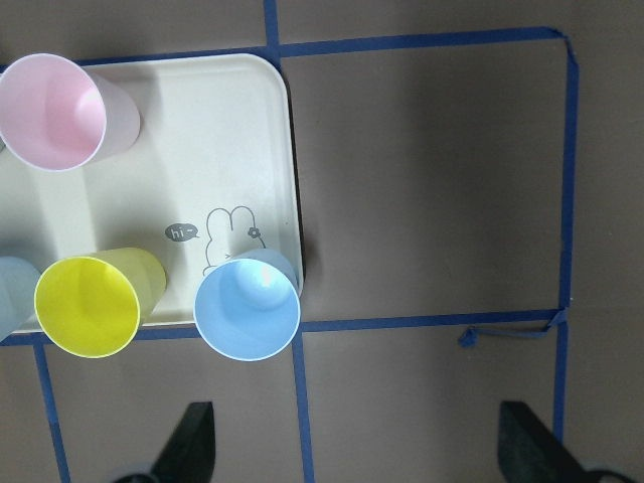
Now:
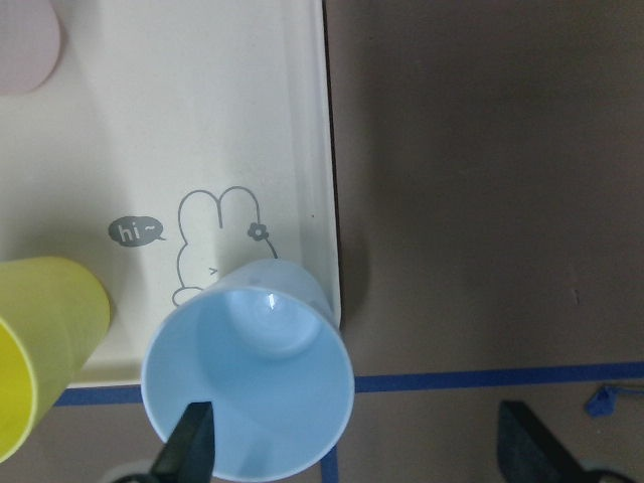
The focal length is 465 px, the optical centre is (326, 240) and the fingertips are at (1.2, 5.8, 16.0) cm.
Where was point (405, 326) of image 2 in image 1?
[344, 290]
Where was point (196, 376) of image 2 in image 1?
[220, 314]
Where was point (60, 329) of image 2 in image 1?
[146, 283]
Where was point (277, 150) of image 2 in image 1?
[264, 184]
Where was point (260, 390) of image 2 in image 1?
[256, 325]
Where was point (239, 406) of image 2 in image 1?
[245, 331]
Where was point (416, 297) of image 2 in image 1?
[350, 273]
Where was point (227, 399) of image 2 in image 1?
[238, 328]
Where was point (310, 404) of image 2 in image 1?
[282, 324]
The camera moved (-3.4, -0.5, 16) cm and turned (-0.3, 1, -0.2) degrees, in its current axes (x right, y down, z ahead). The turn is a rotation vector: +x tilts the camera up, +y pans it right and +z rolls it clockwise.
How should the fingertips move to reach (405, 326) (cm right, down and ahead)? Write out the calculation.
Same point in image 1: (344, 290)
Lens distortion: small
Without the rotation = (344, 290) rotated by (0.3, -1, 0.2) degrees = (336, 288)
Parallax in x = 336 - 405 = -69 px
Pixels from centre = 336 - 326 = 10 px
Depth = (focal length × move right - pixels from centre × move ahead) / parallax = (465 × (-3.4) - 10 × 16) / (-69) = (-1581 - 160) / (-69) = -1741 / (-69) = 25.2 cm
Right of the camera = (x - centre x) × depth / focal length = (405 - 326) × 25.2 / 465 = 4.3 cm
Down from the camera = (y - centre y) × depth / focal length = (326 - 240) × 25.2 / 465 = 4.7 cm
From the fingertips = (right, down, depth) - fingertips = (4.3, 4.7, 25.2) - (1.2, 5.8, 16.0) = (3.1, -1.1, 9.2) cm
Would closing now pinch that exact spot? no
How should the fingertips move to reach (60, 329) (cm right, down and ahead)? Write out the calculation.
Same point in image 1: (146, 283)
Lens distortion: small
Without the rotation = (146, 283) rotated by (0.3, -1, 0.2) degrees = (137, 280)
Parallax in x = 137 - 60 = 77 px
Pixels from centre = 137 - 326 = -189 px
Depth = (focal length × move right - pixels from centre × move ahead) / parallax = (465 × (-3.4) - (-189) × 16) / 77 = (-1581 - (-3024)) / 77 = 1443 / 77 = 18.7 cm
Right of the camera = (x - centre x) × depth / focal length = (60 - 326) × 18.7 / 465 = -10.7 cm
Down from the camera = (y - centre y) × depth / focal length = (329 - 240) × 18.7 / 465 = 3.6 cm
From the fingertips = (right, down, depth) - fingertips = (-10.7, 3.6, 18.7) - (1.2, 5.8, 16.0) = (-11.9, -2.2, 2.7) cm
Would closing now pinch that exact spot? no
